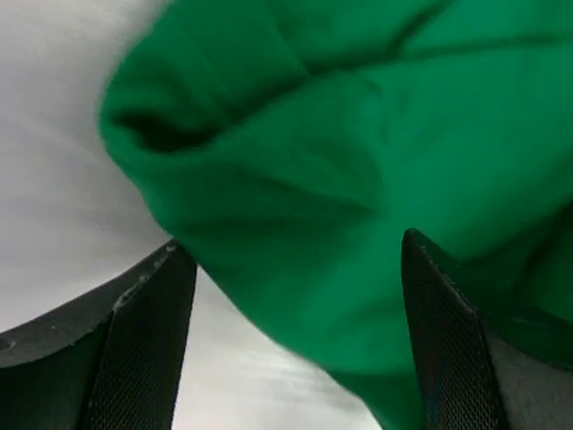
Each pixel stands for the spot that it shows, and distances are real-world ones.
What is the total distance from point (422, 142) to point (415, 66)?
0.02m

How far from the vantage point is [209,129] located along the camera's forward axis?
0.436 feet

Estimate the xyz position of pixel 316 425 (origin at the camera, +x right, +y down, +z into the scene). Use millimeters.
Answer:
(12, 81, 220)

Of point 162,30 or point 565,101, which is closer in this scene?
point 162,30

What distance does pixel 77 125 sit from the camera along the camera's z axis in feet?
0.41

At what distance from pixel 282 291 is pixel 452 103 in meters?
0.07

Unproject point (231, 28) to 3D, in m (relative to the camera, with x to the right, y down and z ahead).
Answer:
(-0.013, -0.043, 0.123)

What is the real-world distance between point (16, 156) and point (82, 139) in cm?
1.4

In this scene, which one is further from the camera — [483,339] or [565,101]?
[565,101]

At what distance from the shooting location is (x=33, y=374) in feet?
0.20

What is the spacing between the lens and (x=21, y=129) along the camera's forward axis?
0.12m

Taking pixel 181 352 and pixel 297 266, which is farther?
pixel 297 266

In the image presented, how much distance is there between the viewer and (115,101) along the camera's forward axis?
121 millimetres

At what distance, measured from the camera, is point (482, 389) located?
8.2cm

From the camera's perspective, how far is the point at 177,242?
13.5cm

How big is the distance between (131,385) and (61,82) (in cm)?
6.6

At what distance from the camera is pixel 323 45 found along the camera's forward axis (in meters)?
0.13
